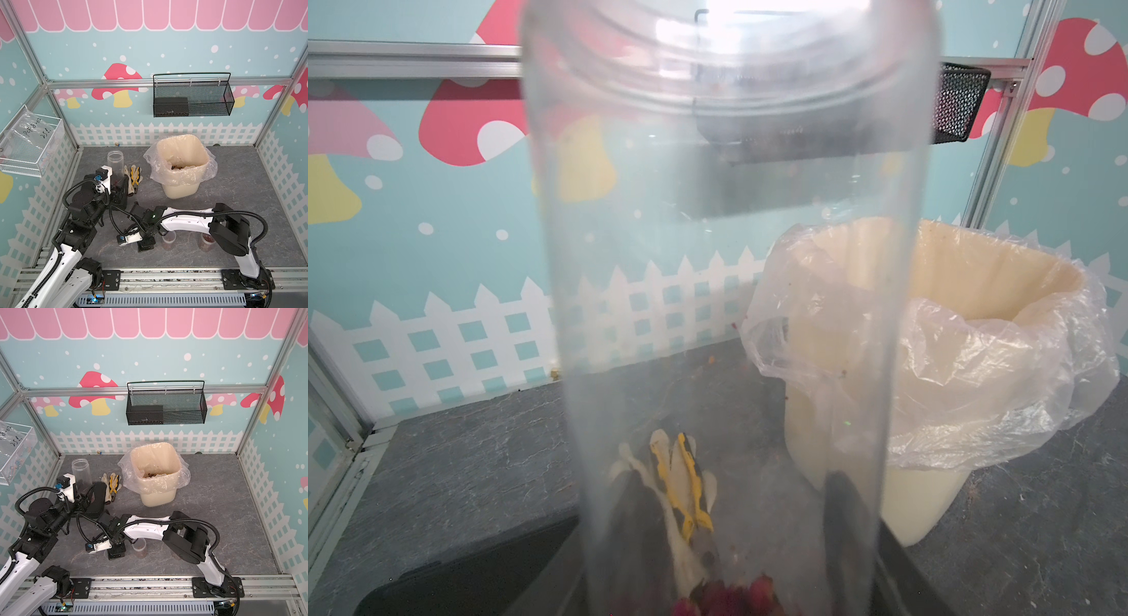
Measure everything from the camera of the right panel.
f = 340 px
viewer distance to the cream bin located at (1023, 267): 327 millimetres
point (1067, 29) z distance from camera: 575 millimetres
distance camera to point (907, 563): 64 millimetres
point (960, 422) distance from lens: 202 millimetres
point (593, 508) depth value: 78 millimetres
point (1067, 29) → the cream bin located at (1023, 267) length: 592 millimetres
measured distance point (907, 563) to point (1112, 484): 582 millimetres
measured distance point (1074, 250) to point (593, 508): 915 millimetres
